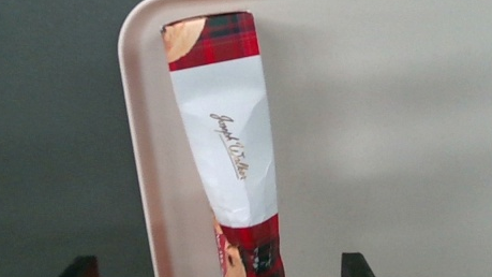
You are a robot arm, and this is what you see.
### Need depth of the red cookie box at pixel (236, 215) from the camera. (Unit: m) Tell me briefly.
About 0.187 m from the camera.

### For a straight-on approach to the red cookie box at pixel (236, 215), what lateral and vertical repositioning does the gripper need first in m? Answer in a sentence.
You'd go 0.007 m to the right and 0.007 m up.

